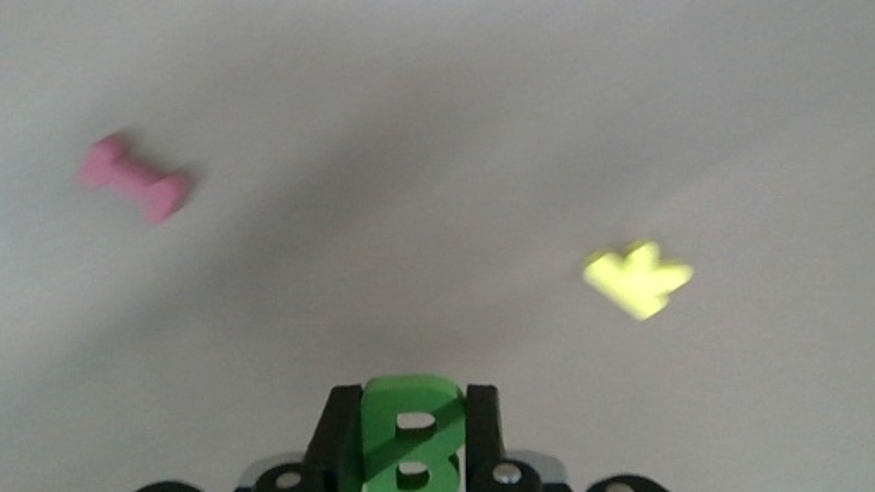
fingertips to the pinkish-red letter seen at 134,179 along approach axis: 6.5 cm.
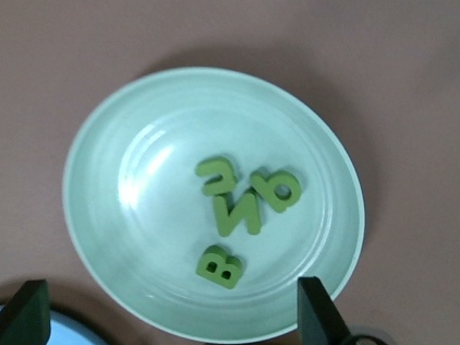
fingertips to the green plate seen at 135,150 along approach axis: 12.6 cm.
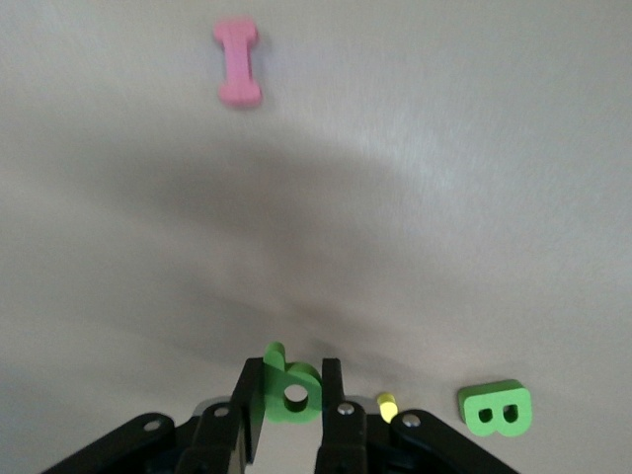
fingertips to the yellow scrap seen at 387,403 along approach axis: 4.1 cm.
